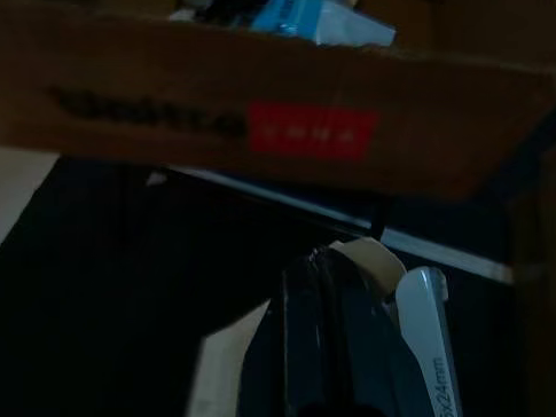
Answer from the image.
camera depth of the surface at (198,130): 32.7 centimetres.
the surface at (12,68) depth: 28.5 centimetres.
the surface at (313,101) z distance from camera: 28.8 centimetres.
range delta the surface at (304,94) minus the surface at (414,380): 21.3 centimetres.
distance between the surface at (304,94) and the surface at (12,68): 18.1 centimetres.
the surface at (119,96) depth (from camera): 30.1 centimetres.
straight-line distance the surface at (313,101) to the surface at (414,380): 23.7 centimetres.
